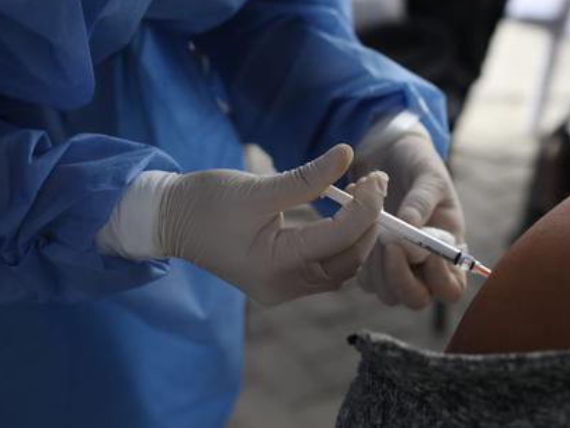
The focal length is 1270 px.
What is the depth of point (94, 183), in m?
0.763
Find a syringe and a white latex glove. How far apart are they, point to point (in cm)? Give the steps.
Syringe: pixel (417, 236), depth: about 79.5 cm
White latex glove: pixel (256, 226), depth: about 76.3 cm
Offset across the image: about 9.8 cm
Depth offset = 79.5 - 76.3 = 3.2 cm
Straight-line distance = sqrt(offset across the image^2 + depth offset^2) = sqrt(9.8^2 + 3.2^2) = 10.3 cm
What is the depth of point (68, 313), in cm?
90.6
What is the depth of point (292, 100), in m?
0.989
